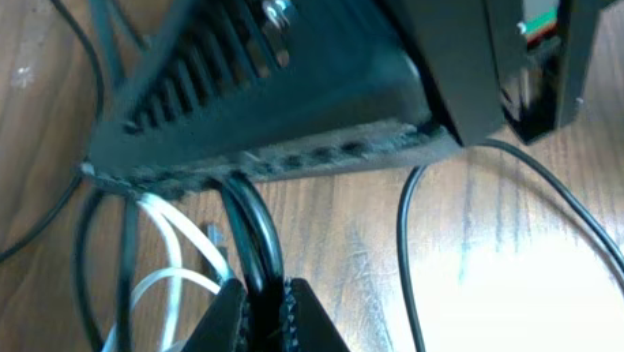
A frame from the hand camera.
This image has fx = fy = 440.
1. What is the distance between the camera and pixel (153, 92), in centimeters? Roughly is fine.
Relative to the camera, pixel (153, 92) sits at a depth of 10 cm.
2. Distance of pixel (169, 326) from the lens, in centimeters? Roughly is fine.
Seen from the camera, pixel (169, 326) lies at a depth of 24 cm.
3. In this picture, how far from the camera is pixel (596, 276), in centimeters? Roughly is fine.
Relative to the camera, pixel (596, 276) sits at a depth of 26 cm.
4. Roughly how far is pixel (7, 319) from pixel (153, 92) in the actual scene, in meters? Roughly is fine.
The direct distance between pixel (7, 319) and pixel (153, 92) works out to 0.22 m.
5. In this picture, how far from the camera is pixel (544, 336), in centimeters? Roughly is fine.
The estimated depth of pixel (544, 336) from the camera is 25 cm.
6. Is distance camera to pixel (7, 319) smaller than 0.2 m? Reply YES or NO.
NO
